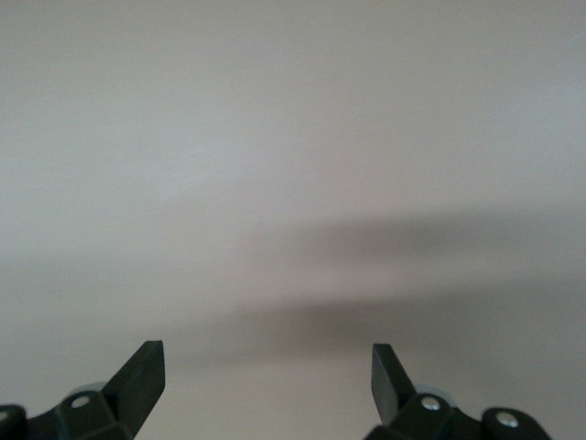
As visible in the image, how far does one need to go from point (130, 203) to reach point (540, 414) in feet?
1.110

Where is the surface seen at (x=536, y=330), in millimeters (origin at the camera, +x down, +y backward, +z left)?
(78, -251, -172)

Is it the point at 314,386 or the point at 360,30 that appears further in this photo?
the point at 314,386

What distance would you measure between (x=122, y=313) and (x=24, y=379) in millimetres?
100

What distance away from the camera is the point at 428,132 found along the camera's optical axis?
244 millimetres

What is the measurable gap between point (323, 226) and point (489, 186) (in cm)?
11.8

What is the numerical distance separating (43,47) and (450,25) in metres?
0.290

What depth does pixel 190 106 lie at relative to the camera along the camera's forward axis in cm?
25.3

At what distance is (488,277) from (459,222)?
45mm

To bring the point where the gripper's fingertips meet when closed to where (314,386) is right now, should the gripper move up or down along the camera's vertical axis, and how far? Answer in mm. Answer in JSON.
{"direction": "down", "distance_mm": 64}

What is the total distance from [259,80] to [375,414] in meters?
0.259

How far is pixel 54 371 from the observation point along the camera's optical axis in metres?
0.278

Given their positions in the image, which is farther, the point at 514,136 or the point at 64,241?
the point at 64,241

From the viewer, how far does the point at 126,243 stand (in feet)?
0.869

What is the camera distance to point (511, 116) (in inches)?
9.42

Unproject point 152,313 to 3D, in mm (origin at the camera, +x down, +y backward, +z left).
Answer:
(70, -268, 109)

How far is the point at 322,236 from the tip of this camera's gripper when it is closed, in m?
0.108

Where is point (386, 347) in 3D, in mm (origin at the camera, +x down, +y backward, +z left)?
(50, -140, -36)

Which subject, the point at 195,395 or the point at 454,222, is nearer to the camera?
the point at 454,222

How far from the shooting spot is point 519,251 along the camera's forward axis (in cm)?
24.7

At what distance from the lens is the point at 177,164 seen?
25.7cm

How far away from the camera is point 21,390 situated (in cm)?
28.1

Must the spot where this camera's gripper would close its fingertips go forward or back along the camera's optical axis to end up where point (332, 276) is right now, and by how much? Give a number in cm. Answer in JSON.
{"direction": "forward", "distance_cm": 9.3}

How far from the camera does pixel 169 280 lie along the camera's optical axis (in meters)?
0.265

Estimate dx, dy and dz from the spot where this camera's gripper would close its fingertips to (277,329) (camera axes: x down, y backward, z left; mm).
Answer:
(20, -99, 2)
